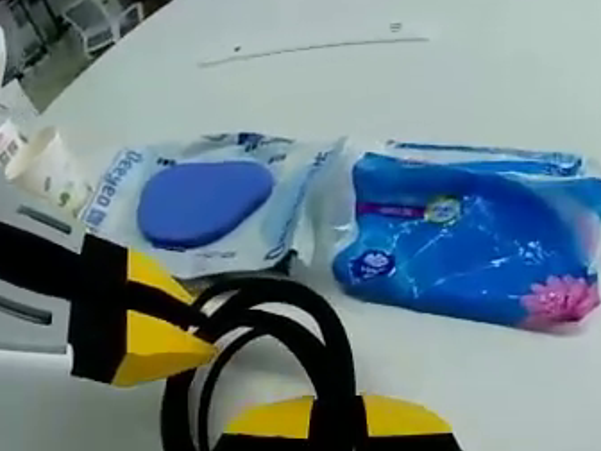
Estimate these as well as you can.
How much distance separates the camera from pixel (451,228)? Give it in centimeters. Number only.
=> 16.8
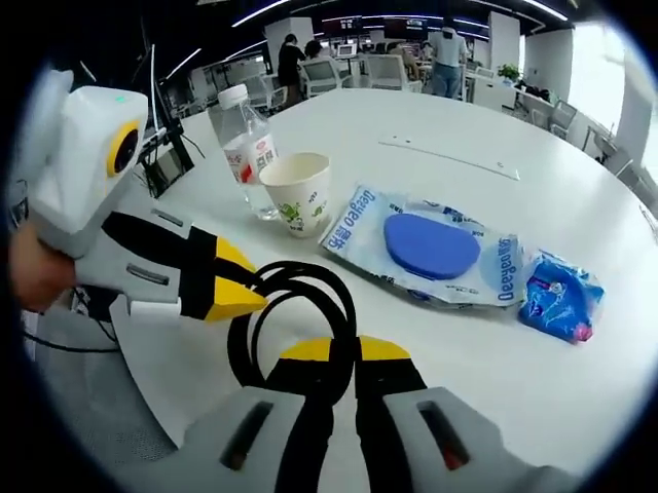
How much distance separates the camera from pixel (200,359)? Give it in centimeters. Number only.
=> 16.1
